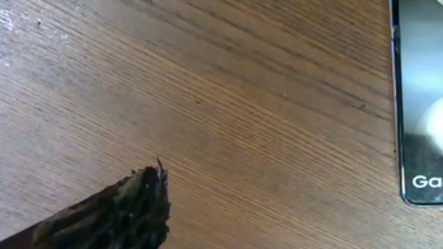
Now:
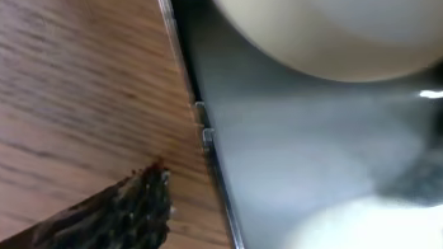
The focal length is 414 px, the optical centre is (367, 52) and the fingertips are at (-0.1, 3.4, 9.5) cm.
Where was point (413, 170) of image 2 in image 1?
out of view
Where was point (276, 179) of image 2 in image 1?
[428, 71]
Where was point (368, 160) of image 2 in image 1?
out of view
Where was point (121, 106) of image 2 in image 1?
[344, 28]
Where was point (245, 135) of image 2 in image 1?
[416, 42]
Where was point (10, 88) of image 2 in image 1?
[285, 13]
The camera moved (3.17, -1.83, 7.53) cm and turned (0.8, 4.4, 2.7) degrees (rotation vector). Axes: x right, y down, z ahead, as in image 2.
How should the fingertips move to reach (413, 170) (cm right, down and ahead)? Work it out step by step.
Same point in image 1: out of view, so can't triangulate
Depth by eye ≈ 9.3 cm
Right of the camera = (x - centre x) × depth / focal length = (413 - 367) × 9.3 / 414 = 1.0 cm
Down from the camera = (y - centre y) × depth / focal length = (170 - 52) × 9.3 / 414 = 2.7 cm
Offset = (right, down, depth) - fingertips = (1.0, 2.7, 9.3) - (-0.1, 3.4, 9.5) = (1.1, -0.7, -0.2) cm
Would the fingertips close on that exact spot? yes
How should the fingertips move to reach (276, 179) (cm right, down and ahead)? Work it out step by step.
Same point in image 1: (428, 71)
Lens distortion: small
Without the rotation = (428, 71) rotated by (-0.8, -4.4, -2.7) degrees = (397, 74)
Shift in x = 397 - 276 = 121 px
Pixels from centre = 397 - 367 = 30 px
Depth = (focal length × move right - pixels from centre × move ahead) / shift = (414 × 3.17 - 30 × 7.53) / 121 = (1312.38 - 225.9) / 121 = 1086.48 / 121 = 9.0 cm
Right of the camera = (x - centre x) × depth / focal length = (276 - 367) × 9.0 / 414 = -2.0 cm
Down from the camera = (y - centre y) × depth / focal length = (179 - 52) × 9.0 / 414 = 2.8 cm
Offset = (right, down, depth) - fingertips = (-2.0, 2.8, 9.0) - (-0.1, 3.4, 9.5) = (-1.9, -0.6, -0.5) cm
Would the fingertips close on that exact spot? yes
